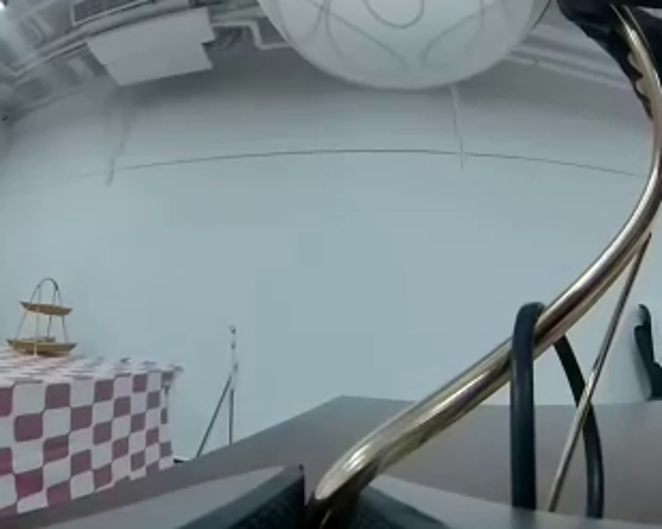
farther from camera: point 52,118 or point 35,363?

Point 52,118.

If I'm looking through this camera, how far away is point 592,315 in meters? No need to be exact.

Approx. 1.7 m.

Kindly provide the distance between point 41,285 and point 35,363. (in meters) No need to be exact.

Approx. 1.8 m.

